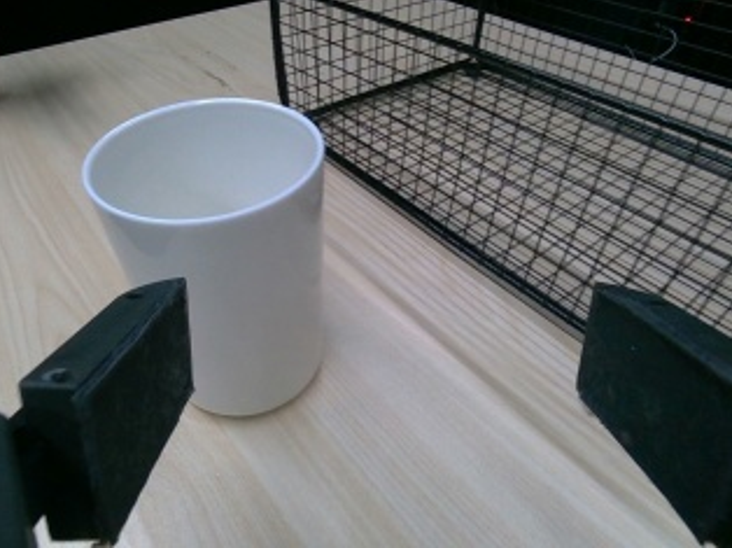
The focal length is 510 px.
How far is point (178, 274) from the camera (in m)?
0.14
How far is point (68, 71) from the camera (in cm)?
46.3
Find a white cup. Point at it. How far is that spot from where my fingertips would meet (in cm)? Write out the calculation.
Where the fingertips would meet: at (375, 297), depth ~ 11.2 cm
White cup: at (203, 171), depth ~ 19.4 cm
Forward = object depth - fingertip depth = 19.4 - 11.2 = 8.2 cm
Right of the fingertips ~ -5.9 cm
Down from the fingertips ~ -4.3 cm
Total distance = sqrt(forward**2 + right**2 + down**2) = sqrt(8.2**2 + (-5.9)**2 + (-4.3)**2) = 11.0 cm
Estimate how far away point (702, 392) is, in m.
0.07
